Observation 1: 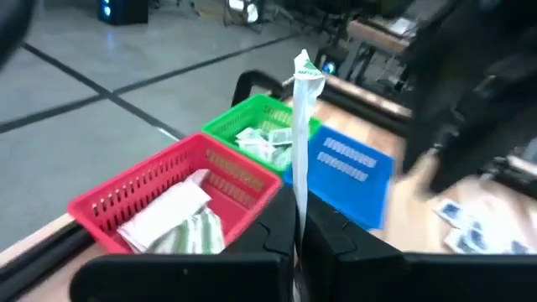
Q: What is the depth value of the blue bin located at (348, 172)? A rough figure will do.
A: 41 cm.
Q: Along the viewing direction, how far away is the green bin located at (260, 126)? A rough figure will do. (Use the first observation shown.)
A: 44 cm.
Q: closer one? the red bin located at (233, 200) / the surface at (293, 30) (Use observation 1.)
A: The red bin located at (233, 200).
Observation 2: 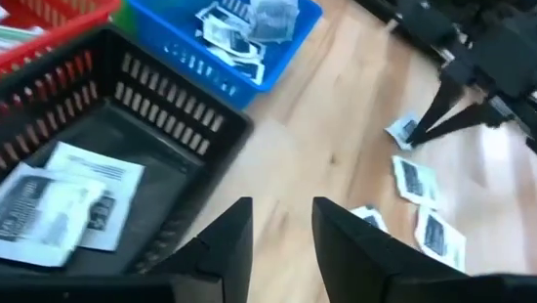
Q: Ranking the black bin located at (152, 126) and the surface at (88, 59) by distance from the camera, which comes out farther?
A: The black bin located at (152, 126).
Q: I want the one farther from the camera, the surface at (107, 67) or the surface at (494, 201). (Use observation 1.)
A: The surface at (107, 67).
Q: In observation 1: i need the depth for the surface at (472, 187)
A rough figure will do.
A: 49 cm.
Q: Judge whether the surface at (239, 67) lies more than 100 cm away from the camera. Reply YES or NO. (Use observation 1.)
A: YES.
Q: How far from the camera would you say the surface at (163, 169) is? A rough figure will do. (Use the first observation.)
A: 27 cm.
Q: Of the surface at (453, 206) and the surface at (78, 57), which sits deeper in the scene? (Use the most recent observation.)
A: The surface at (453, 206).
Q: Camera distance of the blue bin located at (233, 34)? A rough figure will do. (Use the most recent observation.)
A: 30 cm.
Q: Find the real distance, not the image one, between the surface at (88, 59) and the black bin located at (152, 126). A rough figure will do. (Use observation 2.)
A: 6 cm.
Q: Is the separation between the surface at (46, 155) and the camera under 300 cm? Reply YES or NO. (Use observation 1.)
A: YES.
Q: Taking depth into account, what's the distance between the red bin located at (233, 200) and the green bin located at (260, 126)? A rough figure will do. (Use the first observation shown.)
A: 16 cm.
